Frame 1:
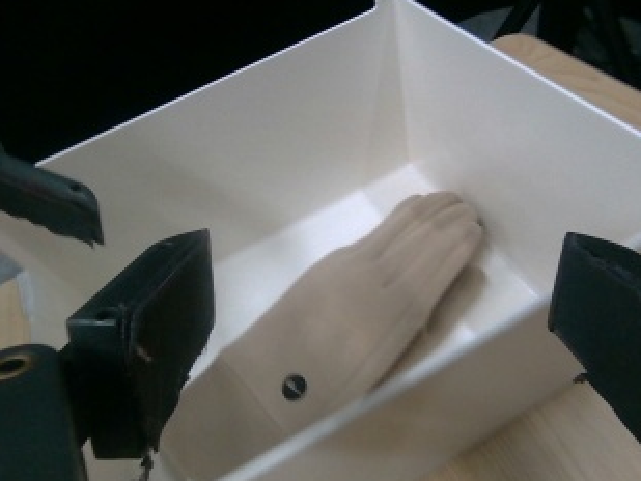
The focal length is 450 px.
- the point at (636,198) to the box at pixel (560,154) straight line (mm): 40
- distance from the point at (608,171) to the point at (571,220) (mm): 43
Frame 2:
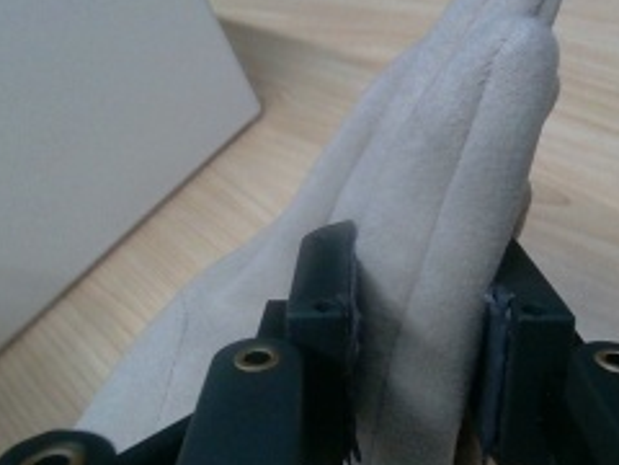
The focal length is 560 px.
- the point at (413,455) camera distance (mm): 88
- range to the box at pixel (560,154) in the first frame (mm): 204
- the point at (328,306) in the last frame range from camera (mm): 77
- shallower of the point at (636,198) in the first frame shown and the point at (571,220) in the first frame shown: point at (636,198) in the first frame shown
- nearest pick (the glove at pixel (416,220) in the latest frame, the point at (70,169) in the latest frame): glove at pixel (416,220) in the latest frame
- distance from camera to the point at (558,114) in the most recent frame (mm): 278
